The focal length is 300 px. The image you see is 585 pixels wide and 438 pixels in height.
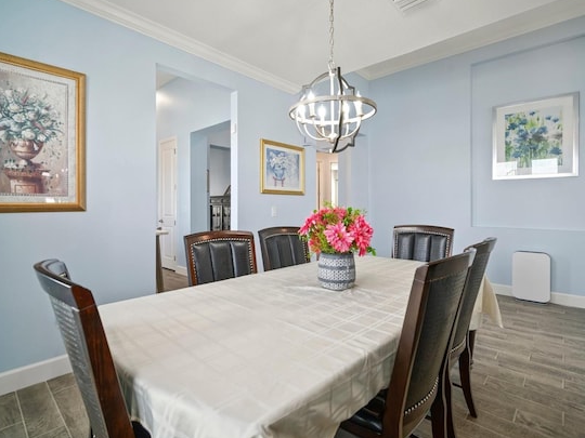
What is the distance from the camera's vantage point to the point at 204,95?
460 cm

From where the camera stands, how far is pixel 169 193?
5426 millimetres

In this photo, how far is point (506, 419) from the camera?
165 centimetres

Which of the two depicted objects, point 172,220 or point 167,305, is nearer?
point 167,305

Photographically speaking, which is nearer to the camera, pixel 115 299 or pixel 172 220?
pixel 115 299

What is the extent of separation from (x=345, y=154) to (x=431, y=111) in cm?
142

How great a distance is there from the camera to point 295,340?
0.94m

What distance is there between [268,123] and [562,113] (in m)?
3.48

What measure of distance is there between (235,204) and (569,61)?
13.9 feet

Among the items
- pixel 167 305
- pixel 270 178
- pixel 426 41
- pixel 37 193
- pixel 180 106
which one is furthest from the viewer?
pixel 180 106

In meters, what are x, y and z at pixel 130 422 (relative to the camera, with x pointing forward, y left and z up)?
(0.70, 0.38, -0.47)

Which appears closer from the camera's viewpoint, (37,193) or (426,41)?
(37,193)

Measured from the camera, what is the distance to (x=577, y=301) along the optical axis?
3448mm

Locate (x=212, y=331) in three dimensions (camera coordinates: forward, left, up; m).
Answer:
(1.01, 0.27, -0.38)

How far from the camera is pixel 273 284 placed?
1624mm

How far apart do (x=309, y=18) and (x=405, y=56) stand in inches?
104

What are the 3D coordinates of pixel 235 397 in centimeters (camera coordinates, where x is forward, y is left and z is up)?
(65, 12, -38)

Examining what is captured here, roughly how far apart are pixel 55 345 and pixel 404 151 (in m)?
4.79

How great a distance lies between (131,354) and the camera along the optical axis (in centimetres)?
84

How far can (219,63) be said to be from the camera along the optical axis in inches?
120

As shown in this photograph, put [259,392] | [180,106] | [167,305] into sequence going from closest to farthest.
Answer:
[259,392] → [167,305] → [180,106]

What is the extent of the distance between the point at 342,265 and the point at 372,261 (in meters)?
0.93

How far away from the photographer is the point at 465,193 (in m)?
4.22
